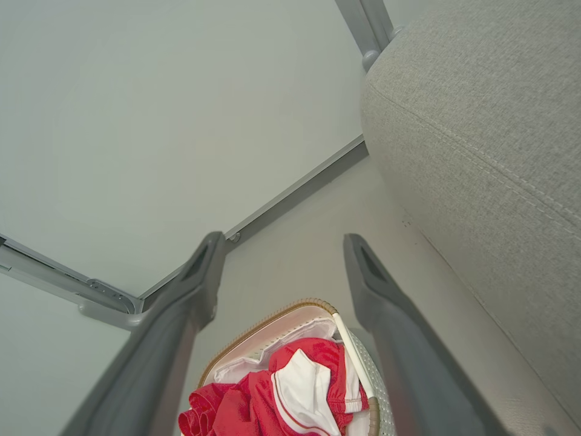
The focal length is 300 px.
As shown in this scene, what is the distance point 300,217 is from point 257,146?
0.227 m

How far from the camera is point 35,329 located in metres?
0.627

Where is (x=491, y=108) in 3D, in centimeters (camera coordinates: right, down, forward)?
(15.0, -8.1, 22.6)

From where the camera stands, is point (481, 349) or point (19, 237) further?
point (19, 237)

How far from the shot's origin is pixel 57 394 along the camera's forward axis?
1.951 feet

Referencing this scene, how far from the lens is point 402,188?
0.366 metres

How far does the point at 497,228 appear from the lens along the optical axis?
0.218 m

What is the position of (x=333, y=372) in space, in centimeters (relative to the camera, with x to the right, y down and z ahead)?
(5.8, 20.8, 40.6)

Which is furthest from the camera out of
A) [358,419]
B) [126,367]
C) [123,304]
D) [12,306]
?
[123,304]

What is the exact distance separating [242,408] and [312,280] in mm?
305

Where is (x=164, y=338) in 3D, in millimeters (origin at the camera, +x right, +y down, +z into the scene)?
(-29, 28, 68)

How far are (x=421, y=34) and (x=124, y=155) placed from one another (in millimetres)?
610

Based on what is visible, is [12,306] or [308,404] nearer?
[308,404]

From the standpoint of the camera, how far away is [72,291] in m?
0.764

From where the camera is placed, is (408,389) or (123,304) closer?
(408,389)

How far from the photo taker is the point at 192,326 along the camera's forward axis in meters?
0.079

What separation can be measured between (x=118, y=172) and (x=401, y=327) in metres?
0.745

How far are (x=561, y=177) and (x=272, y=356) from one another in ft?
1.389

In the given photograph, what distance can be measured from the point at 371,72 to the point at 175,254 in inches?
27.92

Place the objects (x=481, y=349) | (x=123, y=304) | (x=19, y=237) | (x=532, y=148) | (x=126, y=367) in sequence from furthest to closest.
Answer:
1. (x=123, y=304)
2. (x=19, y=237)
3. (x=481, y=349)
4. (x=532, y=148)
5. (x=126, y=367)

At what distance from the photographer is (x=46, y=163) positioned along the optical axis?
0.616 metres

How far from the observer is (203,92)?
0.605 metres

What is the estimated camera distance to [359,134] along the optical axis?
73.8cm
